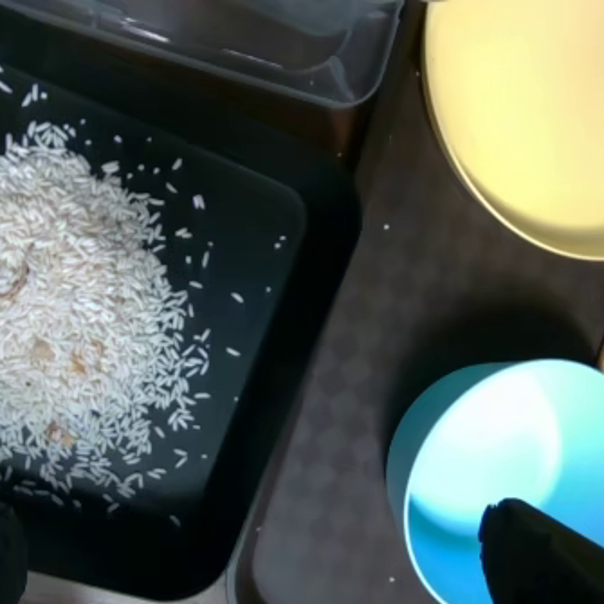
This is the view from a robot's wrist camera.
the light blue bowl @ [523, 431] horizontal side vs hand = right
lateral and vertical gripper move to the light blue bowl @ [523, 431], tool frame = 13.9 centimeters to the right; 10.6 centimeters down
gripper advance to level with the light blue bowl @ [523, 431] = 17.2 centimeters
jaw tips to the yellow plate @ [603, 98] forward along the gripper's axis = 22.8 centimeters
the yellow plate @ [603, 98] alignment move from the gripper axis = 17.0 centimeters to the right; 4.8 centimeters up
